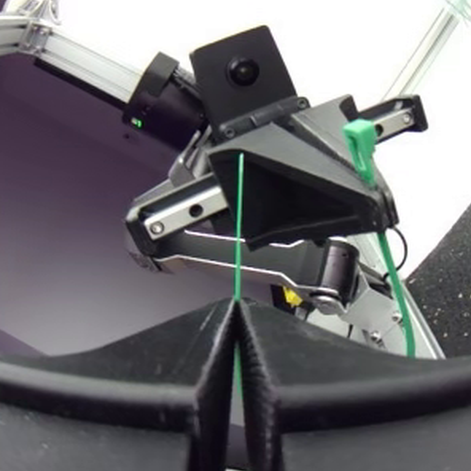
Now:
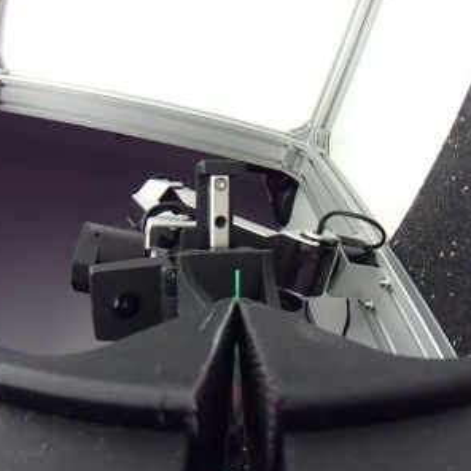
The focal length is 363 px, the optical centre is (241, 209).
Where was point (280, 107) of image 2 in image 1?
hidden
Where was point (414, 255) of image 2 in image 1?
[430, 295]
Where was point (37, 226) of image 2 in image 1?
[27, 198]
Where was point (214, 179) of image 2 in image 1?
moved
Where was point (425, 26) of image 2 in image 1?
out of view
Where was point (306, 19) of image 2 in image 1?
[360, 60]
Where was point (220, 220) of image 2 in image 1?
moved
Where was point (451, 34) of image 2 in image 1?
out of view
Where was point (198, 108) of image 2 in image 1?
hidden
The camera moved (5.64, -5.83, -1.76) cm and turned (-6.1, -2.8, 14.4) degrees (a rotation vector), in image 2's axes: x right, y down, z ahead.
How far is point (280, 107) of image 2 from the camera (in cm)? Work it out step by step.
In image 1: hidden, so can't triangulate
Depth ≈ 76.7 cm
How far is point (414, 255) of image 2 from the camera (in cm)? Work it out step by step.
In image 1: (430, 295)
Lens distortion: too large to triangulate
Depth ≈ 42.2 cm
